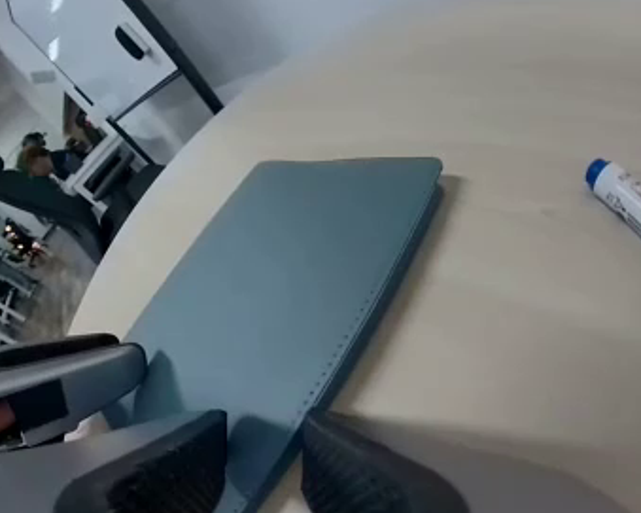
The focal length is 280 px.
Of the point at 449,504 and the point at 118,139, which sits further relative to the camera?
the point at 118,139

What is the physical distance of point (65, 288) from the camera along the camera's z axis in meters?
2.451

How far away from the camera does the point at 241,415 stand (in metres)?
0.108

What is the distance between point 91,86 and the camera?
3.458 feet

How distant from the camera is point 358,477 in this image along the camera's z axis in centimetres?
6.8

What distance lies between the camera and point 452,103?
19.2 centimetres

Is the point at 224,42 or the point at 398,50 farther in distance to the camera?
the point at 224,42

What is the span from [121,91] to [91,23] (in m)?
0.359

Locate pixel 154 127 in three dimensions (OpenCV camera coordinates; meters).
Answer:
(-1.318, -1.082, 1.975)

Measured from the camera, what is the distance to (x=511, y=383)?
8.9cm

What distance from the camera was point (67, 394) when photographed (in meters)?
0.092

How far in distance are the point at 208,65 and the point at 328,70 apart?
104.1 centimetres

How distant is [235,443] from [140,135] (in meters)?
3.030

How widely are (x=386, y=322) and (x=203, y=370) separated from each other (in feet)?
0.304

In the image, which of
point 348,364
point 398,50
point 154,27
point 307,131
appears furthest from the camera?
point 154,27

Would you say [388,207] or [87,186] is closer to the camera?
[388,207]

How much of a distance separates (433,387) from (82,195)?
2.344 m

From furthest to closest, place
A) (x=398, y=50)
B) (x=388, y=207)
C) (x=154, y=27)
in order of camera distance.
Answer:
(x=154, y=27) → (x=398, y=50) → (x=388, y=207)

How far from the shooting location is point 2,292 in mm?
2830

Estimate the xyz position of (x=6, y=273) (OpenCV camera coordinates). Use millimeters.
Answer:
(-4827, 215, 2824)

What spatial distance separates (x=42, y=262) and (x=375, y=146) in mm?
5783

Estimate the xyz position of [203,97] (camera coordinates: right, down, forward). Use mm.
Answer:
(-312, -453, 701)

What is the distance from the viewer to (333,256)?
5.46 inches
